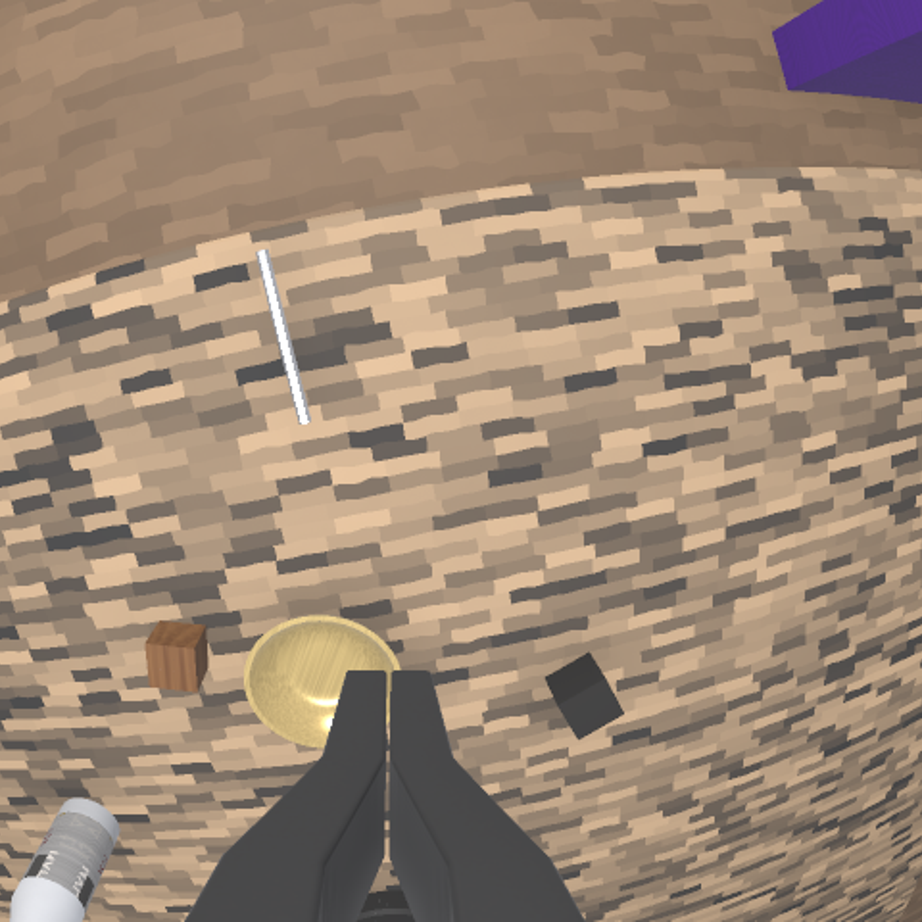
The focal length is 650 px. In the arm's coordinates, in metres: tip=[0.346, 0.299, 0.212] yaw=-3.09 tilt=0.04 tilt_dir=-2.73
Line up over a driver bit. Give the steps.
Driver bit: pixel (283, 337)
Spot straight below the gripper: (376, 458)
Offset right in the picture: about -0.044 m
Offset up in the picture: about 0.058 m
Picture right, in the arm's axes = (cos(yaw), sin(yaw)) = (cos(-3.09), sin(-3.09)) = (-0.999, -0.052)
Picture up, in the arm's axes = (-sin(yaw), cos(yaw)) = (0.052, -0.999)
Move = offset right * picture right + offset up * picture up = -0.044 * (-0.999, -0.052) + 0.058 * (0.052, -0.999) = (0.047, -0.056) m
Goal = tip + move = (0.346, 0.299) + (0.047, -0.056) = (0.393, 0.243) m
Distance to move = sqrt(0.047^2 + (-0.056)^2) = 0.073 m
Lined up to begin with (within 0.02 m)? 0.073 >= 0.02, so no
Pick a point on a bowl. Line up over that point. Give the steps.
Bowl: pixel (310, 673)
Spot straight below the gripper: (376, 458)
Offset right in the picture: about -0.035 m
Offset up in the picture: about -0.117 m
Picture right, in the arm's axes = (cos(yaw), sin(yaw)) = (cos(-3.09), sin(-3.09)) = (-0.999, -0.052)
Picture up, in the arm's axes = (-sin(yaw), cos(yaw)) = (0.052, -0.999)
Move = offset right * picture right + offset up * picture up = -0.035 * (-0.999, -0.052) + (-0.117) * (0.052, -0.999) = (0.029, 0.119) m
Goal = tip + move = (0.346, 0.299) + (0.029, 0.119) = (0.375, 0.418) m
Distance to move = sqrt(0.029^2 + 0.119^2) = 0.122 m
Lined up to begin with (within 0.02 m)? 0.122 >= 0.02, so no
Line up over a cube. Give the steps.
Cube: pixel (177, 655)
Spot straight below the gripper: (376, 458)
Offset right in the picture: about -0.100 m
Offset up in the picture: about -0.097 m
Picture right, in the arm's axes = (cos(yaw), sin(yaw)) = (cos(-3.09), sin(-3.09)) = (-0.999, -0.052)
Picture up, in the arm's axes = (-sin(yaw), cos(yaw)) = (0.052, -0.999)
Move = offset right * picture right + offset up * picture up = -0.100 * (-0.999, -0.052) + (-0.097) * (0.052, -0.999) = (0.095, 0.102) m
Goal = tip + move = (0.346, 0.299) + (0.095, 0.102) = (0.441, 0.401) m
Distance to move = sqrt(0.095^2 + 0.102^2) = 0.139 m
Lined up to begin with (within 0.02 m)? 0.139 >= 0.02, so no
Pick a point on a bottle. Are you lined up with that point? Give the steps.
Bottle: pixel (66, 865)
Spot straight below the gripper: (376, 458)
Offset right in the picture: about -0.184 m
Offset up in the picture: about -0.235 m
Picture right, in the arm's axes = (cos(yaw), sin(yaw)) = (cos(-3.09), sin(-3.09)) = (-0.999, -0.052)
Picture up, in the arm's axes = (-sin(yaw), cos(yaw)) = (0.052, -0.999)
Move = offset right * picture right + offset up * picture up = -0.184 * (-0.999, -0.052) + (-0.235) * (0.052, -0.999) = (0.172, 0.244) m
Goal = tip + move = (0.346, 0.299) + (0.172, 0.244) = (0.518, 0.543) m
Distance to move = sqrt(0.172^2 + 0.244^2) = 0.299 m
Lined up (within 0.02 m)? 0.299 >= 0.02, so no
